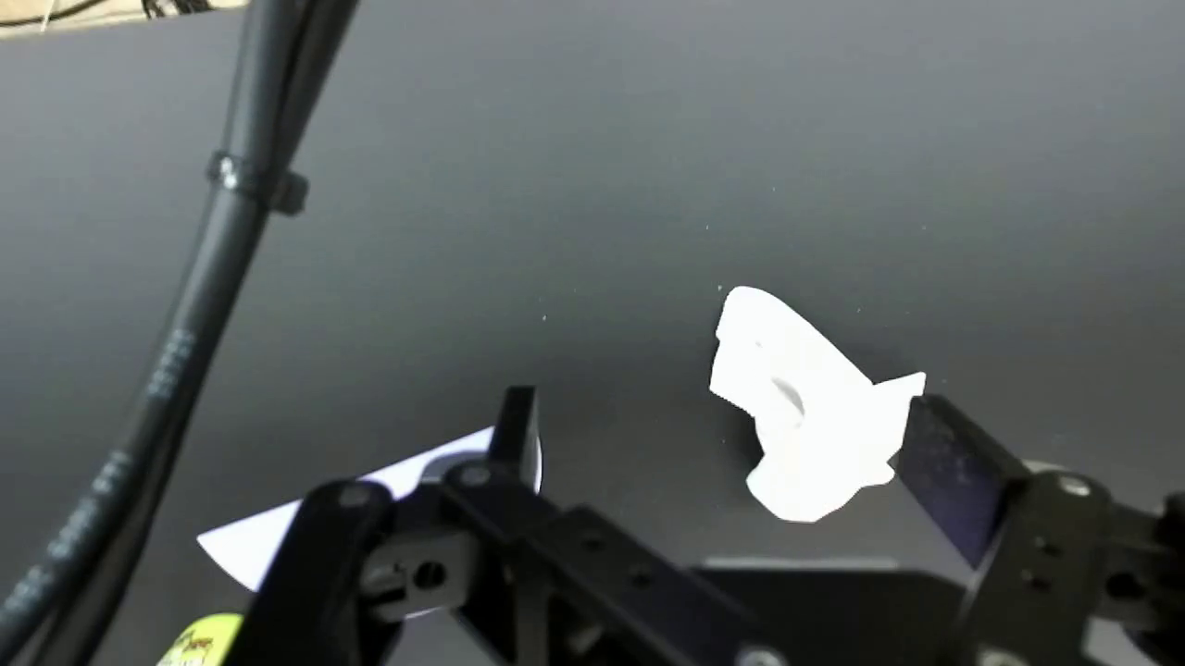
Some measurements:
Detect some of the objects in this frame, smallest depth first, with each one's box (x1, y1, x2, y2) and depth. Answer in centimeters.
white paper piece: [709, 287, 925, 523]; 45.7 cm
white paper piece: [197, 427, 543, 591]; 49.8 cm

